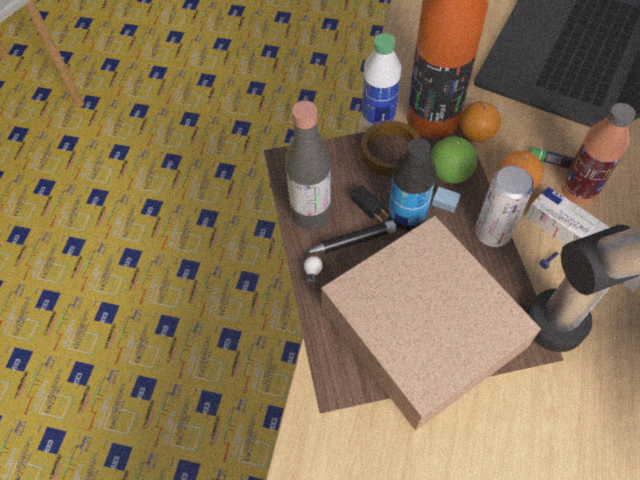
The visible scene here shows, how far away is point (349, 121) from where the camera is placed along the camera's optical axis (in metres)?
2.121

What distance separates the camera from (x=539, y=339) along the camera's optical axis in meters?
0.855

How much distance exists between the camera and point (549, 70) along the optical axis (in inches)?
43.37

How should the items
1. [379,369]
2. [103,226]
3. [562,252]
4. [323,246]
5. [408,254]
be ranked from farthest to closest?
[103,226]
[323,246]
[408,254]
[379,369]
[562,252]

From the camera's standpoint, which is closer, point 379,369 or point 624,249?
point 624,249

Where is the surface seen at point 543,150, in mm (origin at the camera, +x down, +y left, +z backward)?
(-140, -349, -1011)

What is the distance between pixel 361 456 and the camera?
0.803 meters

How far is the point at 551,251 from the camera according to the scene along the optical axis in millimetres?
941

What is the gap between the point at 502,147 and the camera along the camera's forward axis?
1.038m

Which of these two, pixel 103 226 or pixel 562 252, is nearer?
pixel 562 252

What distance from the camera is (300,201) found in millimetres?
906

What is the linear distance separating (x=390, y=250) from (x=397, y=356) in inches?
5.86

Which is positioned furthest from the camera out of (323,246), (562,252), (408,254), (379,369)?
(323,246)

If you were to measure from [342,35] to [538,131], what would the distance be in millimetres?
1412

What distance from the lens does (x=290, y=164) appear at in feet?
2.789

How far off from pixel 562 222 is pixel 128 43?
1870 millimetres

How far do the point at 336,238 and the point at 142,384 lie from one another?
972 mm

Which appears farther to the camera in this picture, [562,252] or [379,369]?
[379,369]

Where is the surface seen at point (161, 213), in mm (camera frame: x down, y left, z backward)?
(-80, 478, -1957)

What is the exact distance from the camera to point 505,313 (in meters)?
0.820

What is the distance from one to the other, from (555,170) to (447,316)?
1.147 feet

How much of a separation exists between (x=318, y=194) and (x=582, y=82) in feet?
1.716

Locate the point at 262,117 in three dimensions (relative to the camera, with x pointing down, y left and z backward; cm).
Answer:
(-40.4, 19.0, -213.8)
